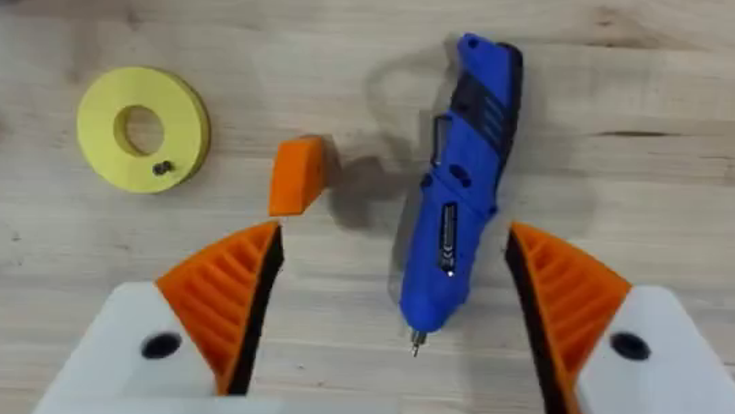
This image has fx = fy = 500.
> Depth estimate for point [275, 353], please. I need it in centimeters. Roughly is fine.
Around 41 cm
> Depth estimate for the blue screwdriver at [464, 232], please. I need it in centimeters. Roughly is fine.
Around 33 cm
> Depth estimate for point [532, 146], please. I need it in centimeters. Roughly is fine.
Around 36 cm
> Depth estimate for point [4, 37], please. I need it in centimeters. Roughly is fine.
Around 36 cm
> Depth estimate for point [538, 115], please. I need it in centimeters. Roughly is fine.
Around 35 cm
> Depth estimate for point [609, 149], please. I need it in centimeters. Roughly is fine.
Around 36 cm
